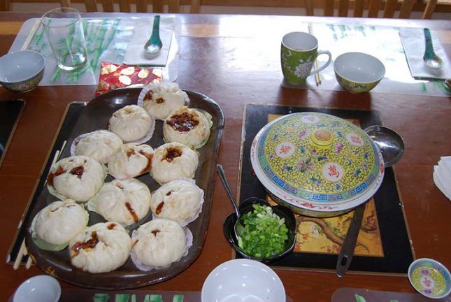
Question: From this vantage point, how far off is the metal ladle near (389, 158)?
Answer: Its depth is about 110.0 centimeters.

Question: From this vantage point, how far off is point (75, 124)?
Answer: Its depth is about 115.8 centimeters.

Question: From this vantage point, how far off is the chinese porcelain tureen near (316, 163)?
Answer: Its depth is about 98.8 centimeters.

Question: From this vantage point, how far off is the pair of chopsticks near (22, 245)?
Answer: Its depth is about 97.1 centimeters.

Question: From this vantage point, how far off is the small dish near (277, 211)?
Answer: Its depth is about 99.9 centimeters.

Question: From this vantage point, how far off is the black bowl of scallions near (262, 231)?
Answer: Its depth is about 95.9 centimeters.

